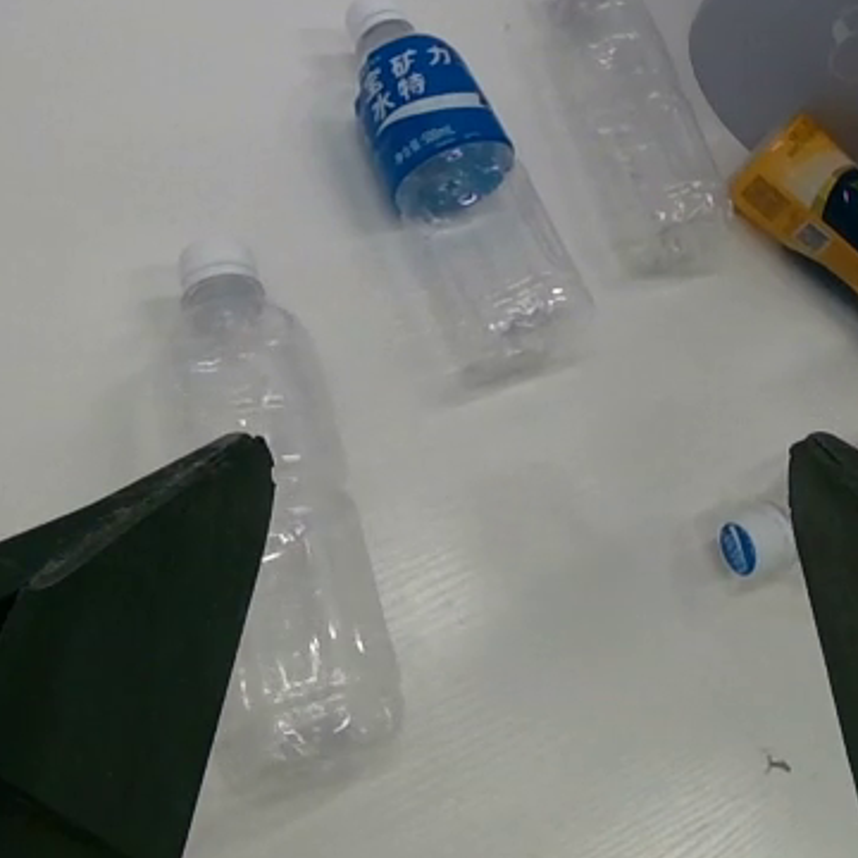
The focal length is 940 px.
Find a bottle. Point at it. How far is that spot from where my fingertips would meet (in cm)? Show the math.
Where the fingertips would meet: pixel (530, 439), depth ~ 14.9 cm
Bottle: pixel (658, 187), depth ~ 53.4 cm
Forward = object depth - fingertip depth = 53.4 - 14.9 = 38.5 cm
Right of the fingertips ~ 5.8 cm
Down from the fingertips ~ -10.2 cm
Straight-line distance = sqrt(forward**2 + right**2 + down**2) = sqrt(38.5**2 + 5.8**2 + (-10.2)**2) = 40.2 cm
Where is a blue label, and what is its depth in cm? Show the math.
Location: (420, 108)
Edges: (366, 132), (475, 82)
Span in the image = sqrt((475 - 366)**2 + (132 - 82)**2) = 120 px
True span ~ 5.7 cm
Distance from the camera = focal length * true span / span in the image = 940 * 5.7 / 120 = 44.6 cm
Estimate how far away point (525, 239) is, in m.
0.50
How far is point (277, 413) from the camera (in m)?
0.40
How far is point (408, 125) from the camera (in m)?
0.43
